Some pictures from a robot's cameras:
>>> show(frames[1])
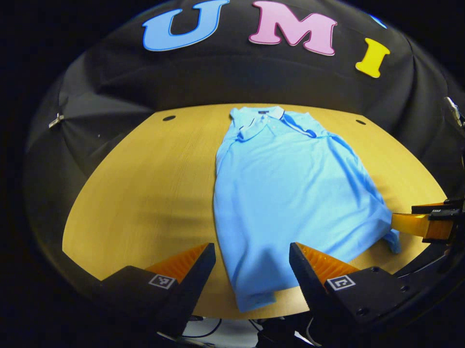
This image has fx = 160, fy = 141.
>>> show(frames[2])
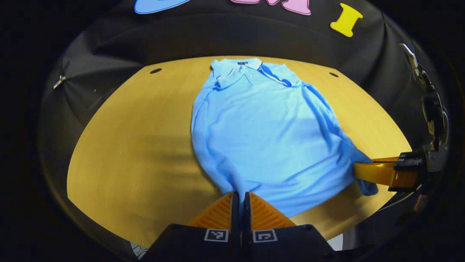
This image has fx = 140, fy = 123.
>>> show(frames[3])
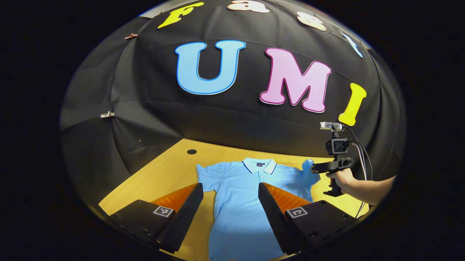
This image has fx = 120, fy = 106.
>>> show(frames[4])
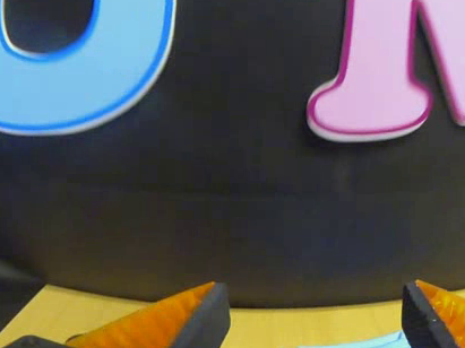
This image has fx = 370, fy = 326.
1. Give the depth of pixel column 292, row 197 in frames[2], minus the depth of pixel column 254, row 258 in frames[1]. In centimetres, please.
-2.1
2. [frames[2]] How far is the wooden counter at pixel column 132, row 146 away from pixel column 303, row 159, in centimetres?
28.6
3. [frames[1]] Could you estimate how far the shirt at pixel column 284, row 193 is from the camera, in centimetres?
23.0
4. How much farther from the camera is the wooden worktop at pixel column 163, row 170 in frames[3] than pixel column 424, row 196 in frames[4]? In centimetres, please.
6.5
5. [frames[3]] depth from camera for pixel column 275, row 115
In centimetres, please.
50.6
